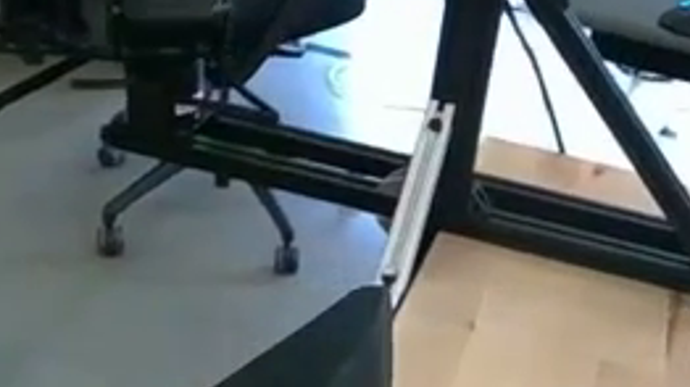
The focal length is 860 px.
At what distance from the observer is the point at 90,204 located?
2392mm

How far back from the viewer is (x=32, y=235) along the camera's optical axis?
2239mm

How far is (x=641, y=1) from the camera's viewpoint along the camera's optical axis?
43.20 inches

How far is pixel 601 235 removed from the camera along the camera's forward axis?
69.2cm

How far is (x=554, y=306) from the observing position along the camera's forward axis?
24.55 inches

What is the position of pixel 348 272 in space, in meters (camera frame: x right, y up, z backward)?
(0.022, -0.198, -2.188)

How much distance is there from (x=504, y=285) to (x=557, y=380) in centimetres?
10.4

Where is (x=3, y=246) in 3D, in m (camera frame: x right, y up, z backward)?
(-0.788, -0.123, -2.197)

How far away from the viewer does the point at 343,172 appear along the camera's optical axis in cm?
73.5

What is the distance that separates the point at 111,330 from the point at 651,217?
1.469 meters

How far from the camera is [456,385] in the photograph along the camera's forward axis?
0.544 meters

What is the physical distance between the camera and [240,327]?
1974 millimetres

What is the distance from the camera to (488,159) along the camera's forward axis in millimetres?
794

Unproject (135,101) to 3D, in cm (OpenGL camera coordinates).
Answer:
(-17.0, 7.8, -76.1)
